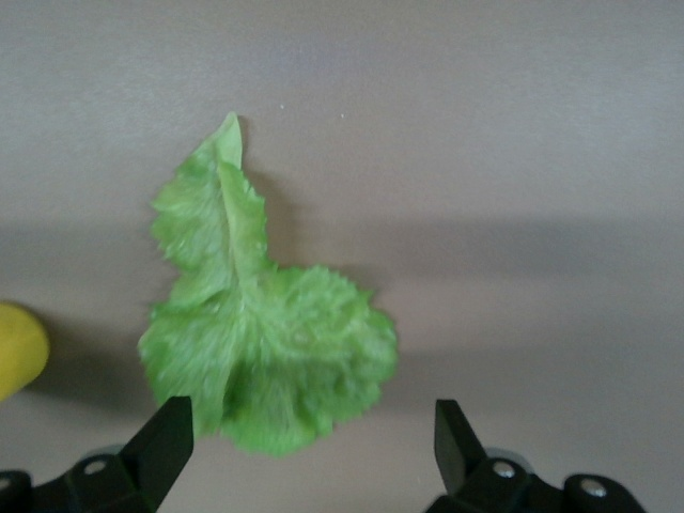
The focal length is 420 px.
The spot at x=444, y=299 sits 21 cm from the camera.
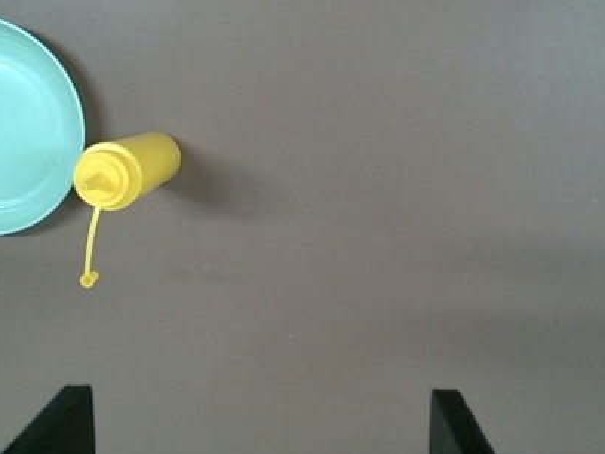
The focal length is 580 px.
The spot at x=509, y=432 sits 59 cm from the camera.
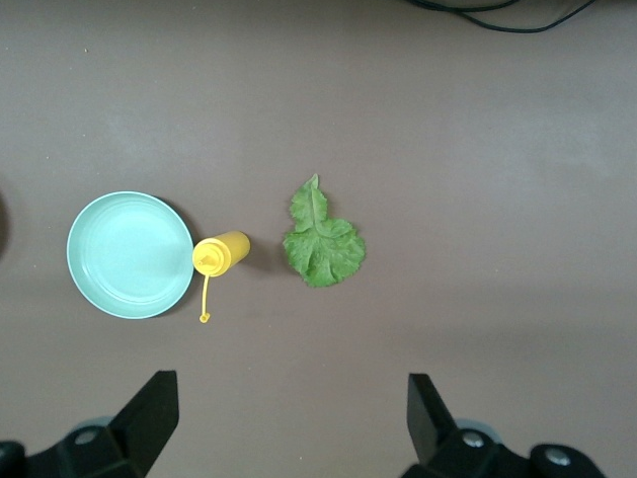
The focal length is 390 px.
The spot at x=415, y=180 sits 60 cm from the camera.
